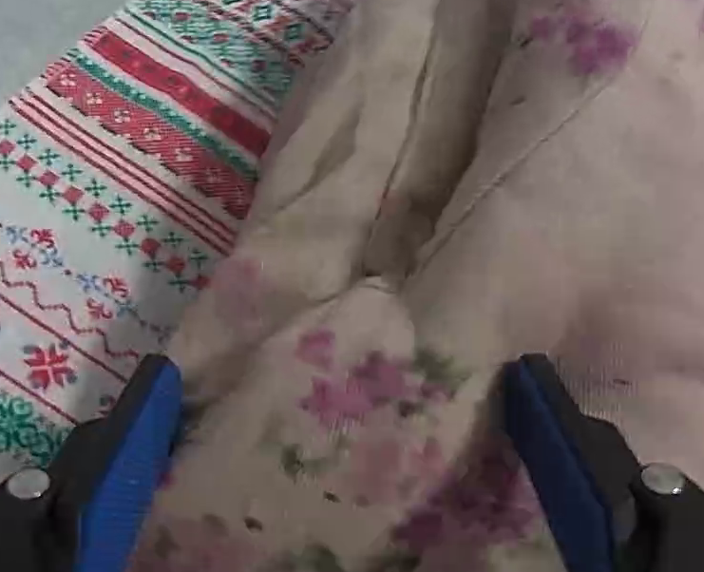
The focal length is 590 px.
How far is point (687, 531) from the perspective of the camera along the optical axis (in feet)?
0.22

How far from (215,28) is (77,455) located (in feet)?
0.61

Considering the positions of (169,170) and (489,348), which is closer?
(489,348)

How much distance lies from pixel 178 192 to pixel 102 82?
0.166 feet

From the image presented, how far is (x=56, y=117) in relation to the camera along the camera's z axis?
16.7 centimetres

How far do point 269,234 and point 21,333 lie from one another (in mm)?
74

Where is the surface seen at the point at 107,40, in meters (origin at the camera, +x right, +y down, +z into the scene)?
(-0.090, -0.089, 0.187)

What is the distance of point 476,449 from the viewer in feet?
0.40

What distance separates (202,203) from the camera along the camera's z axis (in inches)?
7.21

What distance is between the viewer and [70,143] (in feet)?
0.55

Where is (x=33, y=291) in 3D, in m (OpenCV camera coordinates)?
(-0.088, 0.003, 0.145)

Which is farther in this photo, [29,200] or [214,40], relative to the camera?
[214,40]

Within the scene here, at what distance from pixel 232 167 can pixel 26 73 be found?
8.1 cm

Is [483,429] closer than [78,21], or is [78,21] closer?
[483,429]

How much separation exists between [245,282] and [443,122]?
3.10 inches

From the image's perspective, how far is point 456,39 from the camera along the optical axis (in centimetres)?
18.3

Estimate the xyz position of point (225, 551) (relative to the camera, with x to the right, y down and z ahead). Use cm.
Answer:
(-2.8, 6.0, 11.9)

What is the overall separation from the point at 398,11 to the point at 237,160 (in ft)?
0.25

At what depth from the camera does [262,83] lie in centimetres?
21.6

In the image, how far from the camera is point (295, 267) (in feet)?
0.49

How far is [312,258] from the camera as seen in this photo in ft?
0.50
